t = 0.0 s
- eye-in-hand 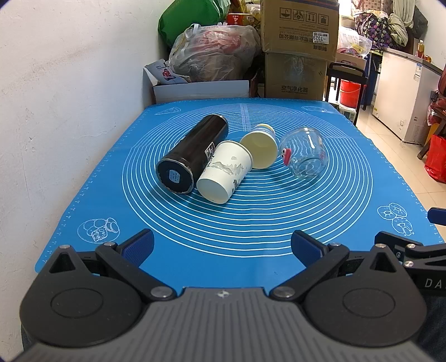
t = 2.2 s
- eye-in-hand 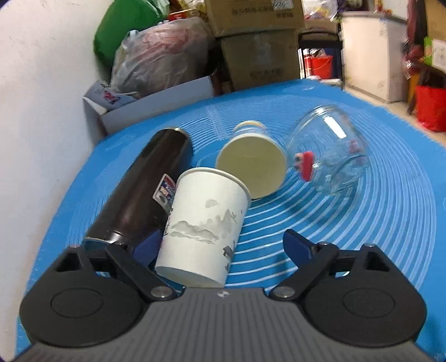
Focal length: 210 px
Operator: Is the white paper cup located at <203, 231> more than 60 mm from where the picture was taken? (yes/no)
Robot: yes
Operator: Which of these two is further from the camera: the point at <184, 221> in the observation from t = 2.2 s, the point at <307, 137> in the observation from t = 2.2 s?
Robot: the point at <307, 137> in the observation from t = 2.2 s
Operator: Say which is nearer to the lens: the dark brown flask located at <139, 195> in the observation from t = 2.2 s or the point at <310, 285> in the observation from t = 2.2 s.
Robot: the point at <310, 285> in the observation from t = 2.2 s
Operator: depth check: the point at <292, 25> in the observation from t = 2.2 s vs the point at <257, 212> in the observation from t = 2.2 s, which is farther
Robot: the point at <292, 25> in the observation from t = 2.2 s
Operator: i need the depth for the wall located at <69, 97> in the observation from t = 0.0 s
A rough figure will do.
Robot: about 319 mm
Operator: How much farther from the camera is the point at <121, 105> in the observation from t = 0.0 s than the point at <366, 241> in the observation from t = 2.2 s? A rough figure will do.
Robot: 399 mm
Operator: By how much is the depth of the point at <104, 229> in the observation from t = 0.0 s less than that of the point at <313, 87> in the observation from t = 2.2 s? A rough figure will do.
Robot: 199 mm
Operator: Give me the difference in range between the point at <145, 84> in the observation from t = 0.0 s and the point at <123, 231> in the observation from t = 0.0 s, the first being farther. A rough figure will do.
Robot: about 407 mm
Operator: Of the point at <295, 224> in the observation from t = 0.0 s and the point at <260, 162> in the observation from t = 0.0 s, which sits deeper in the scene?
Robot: the point at <260, 162> in the observation from t = 0.0 s
